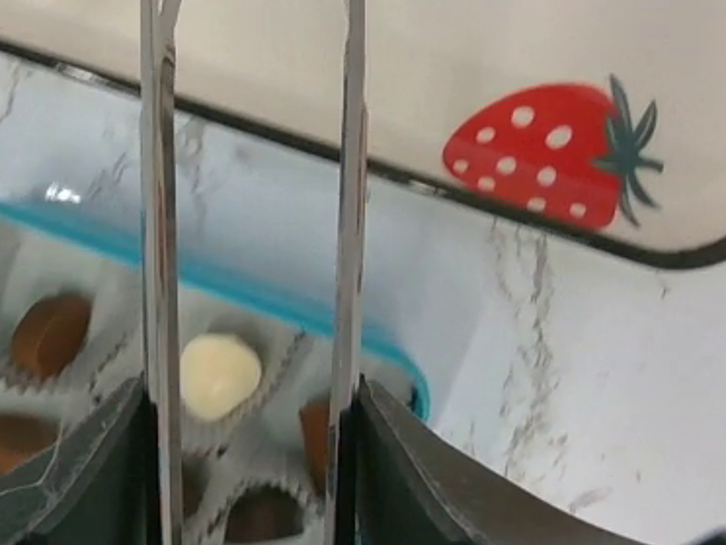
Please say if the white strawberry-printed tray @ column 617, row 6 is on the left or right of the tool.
Right
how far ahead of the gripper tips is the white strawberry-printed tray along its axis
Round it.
0.19 metres
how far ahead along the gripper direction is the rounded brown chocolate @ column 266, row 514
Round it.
0.05 metres
